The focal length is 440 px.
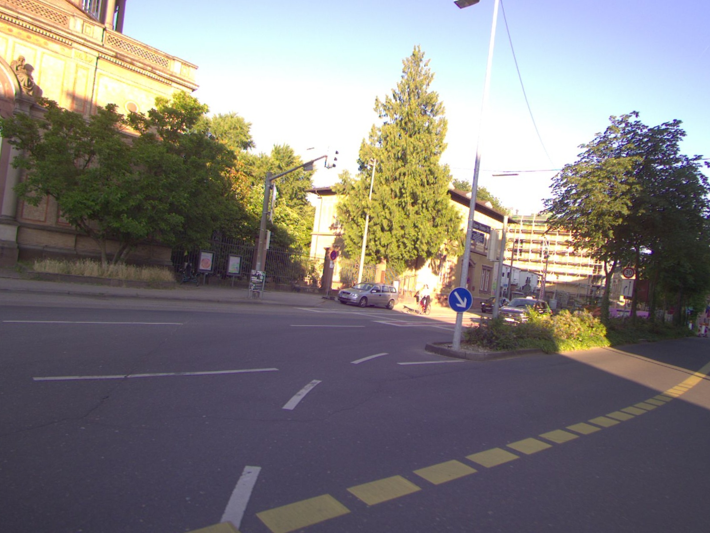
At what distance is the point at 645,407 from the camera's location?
7.18 metres

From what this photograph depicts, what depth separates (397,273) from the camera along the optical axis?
36232mm

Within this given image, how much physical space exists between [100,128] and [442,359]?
15.3m

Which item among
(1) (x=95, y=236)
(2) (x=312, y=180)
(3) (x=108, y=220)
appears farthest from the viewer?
(2) (x=312, y=180)

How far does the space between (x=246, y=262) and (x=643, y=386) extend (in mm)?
22164

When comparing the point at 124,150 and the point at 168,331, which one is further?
the point at 124,150

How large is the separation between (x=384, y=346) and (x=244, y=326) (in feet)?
11.6

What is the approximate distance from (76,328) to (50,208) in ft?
46.8

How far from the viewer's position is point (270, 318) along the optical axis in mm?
13858

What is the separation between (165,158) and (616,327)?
21.1 metres

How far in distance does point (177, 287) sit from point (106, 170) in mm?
5521

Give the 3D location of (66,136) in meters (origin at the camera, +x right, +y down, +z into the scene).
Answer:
(-10.12, -4.41, 16.18)

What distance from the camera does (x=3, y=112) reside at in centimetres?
1824

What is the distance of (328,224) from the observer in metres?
47.1

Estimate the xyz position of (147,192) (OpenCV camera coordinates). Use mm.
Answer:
(-7853, -2715, 17225)

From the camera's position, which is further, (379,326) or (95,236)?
(95,236)

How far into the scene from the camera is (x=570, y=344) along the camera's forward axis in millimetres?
14159

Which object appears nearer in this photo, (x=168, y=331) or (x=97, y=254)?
(x=168, y=331)

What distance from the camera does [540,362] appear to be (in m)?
10.9

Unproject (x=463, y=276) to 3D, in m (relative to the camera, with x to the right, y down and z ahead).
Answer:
(11.45, 1.06, 45.30)

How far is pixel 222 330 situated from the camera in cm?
981

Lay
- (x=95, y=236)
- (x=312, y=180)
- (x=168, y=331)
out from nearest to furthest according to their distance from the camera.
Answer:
(x=168, y=331)
(x=95, y=236)
(x=312, y=180)

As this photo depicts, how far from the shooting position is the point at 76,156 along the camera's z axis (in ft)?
56.7
